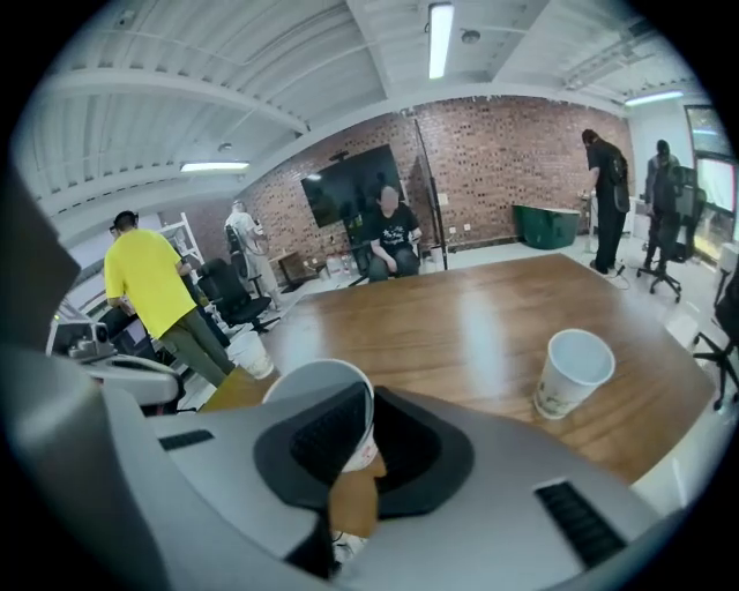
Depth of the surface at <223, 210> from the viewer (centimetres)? 348.0 cm
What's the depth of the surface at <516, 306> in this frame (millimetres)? 301 mm
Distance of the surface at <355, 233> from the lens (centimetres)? 254.1 cm
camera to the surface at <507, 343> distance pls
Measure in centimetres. 24.1 cm
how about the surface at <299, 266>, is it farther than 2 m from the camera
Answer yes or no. Yes
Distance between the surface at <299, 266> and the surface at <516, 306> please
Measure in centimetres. 387.5 cm
